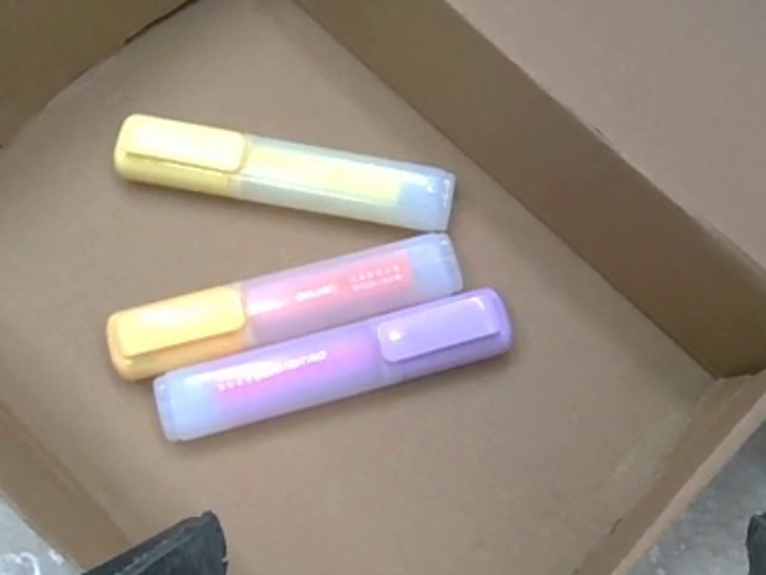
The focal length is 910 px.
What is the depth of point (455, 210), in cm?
32.9
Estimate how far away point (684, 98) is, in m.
0.292
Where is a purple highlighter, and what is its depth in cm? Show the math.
Position in the image: (270, 380)
Endpoints: (158, 411), (507, 318)
Size in pixels = √((507 − 158)² + (411 − 318)²) = 361 px
True size ≈ 11.6 cm
Depth = focal length × true size ÷ size in pixels = 910 × 11.6 ÷ 361 = 29.2 cm
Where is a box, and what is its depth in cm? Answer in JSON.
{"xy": [723, 52], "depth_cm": 30.5}
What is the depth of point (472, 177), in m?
0.334
